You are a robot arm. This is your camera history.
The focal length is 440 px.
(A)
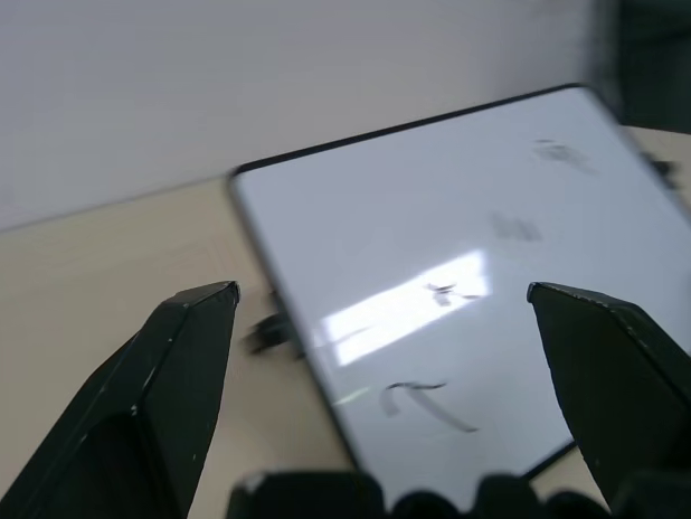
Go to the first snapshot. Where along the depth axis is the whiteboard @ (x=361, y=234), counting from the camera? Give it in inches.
9.3in
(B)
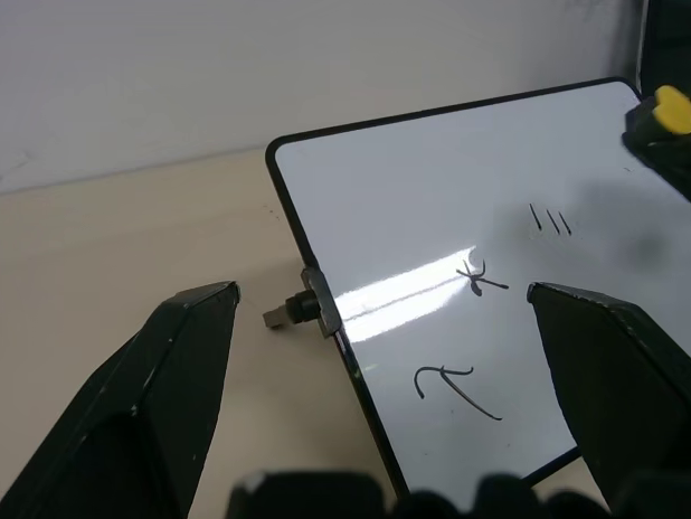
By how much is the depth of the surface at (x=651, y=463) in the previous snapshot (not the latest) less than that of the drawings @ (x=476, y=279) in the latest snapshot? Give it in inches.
6.4in
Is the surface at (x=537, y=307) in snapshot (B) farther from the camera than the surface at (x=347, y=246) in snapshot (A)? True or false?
false
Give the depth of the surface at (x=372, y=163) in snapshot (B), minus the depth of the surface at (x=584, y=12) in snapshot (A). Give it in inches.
-25.8in
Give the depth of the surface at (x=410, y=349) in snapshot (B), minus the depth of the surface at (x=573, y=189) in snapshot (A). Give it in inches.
-3.0in
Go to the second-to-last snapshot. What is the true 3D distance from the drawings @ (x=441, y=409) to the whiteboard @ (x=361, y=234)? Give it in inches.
3.8in
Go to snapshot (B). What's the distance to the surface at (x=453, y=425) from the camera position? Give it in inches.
7.7in
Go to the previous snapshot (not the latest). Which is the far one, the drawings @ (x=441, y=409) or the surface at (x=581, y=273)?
the surface at (x=581, y=273)
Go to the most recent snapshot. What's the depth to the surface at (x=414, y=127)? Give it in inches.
10.1in
